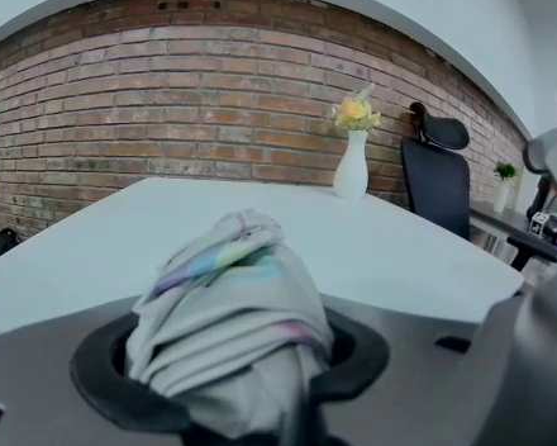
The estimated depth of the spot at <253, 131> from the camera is 23.2in.
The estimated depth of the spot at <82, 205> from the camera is 20.3in.
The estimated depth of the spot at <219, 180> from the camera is 24.6in.
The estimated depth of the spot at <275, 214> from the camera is 15.4in.
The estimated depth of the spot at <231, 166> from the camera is 24.2in.
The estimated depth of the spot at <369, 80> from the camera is 24.3in.
